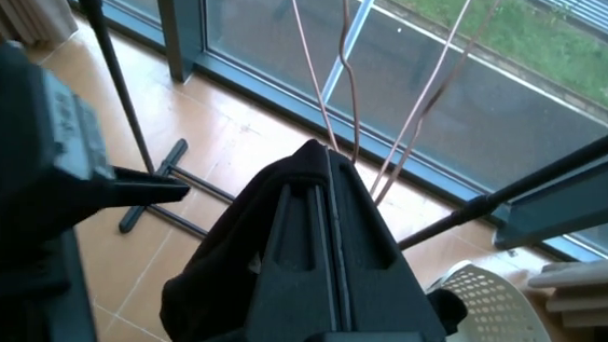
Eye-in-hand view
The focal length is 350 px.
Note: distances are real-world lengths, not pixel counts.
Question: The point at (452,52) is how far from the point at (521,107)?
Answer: 28.8 cm

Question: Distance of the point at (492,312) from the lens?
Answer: 113.5 cm

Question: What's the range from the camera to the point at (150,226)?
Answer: 117.8 cm

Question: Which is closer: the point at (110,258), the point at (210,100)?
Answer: The point at (110,258)

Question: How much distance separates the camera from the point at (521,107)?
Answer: 110.4 cm

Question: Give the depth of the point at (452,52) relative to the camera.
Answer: 104.7 cm

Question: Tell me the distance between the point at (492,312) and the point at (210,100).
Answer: 127.6 cm

